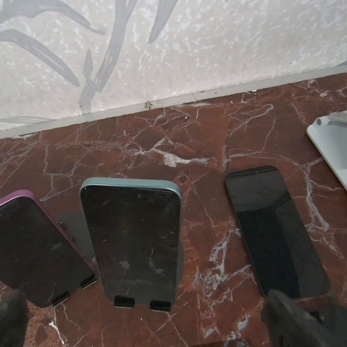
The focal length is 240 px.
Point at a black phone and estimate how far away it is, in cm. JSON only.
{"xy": [276, 231], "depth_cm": 28.3}
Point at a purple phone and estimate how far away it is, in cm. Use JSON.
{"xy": [21, 248], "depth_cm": 21.5}
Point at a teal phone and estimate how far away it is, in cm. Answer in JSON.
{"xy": [131, 242], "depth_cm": 18.5}
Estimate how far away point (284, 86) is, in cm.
40.1
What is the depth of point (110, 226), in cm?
17.8
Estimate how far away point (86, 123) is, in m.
0.415
